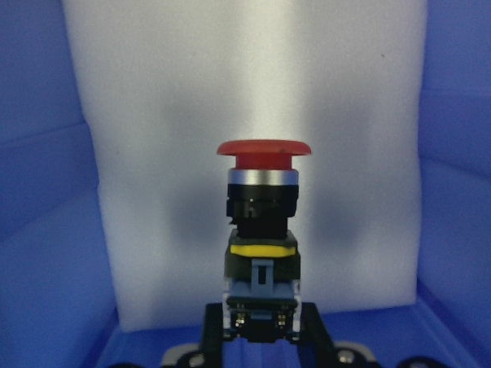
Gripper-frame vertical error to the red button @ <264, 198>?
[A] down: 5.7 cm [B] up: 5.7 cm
B

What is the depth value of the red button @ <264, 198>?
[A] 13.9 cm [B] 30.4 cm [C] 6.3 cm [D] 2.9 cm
A

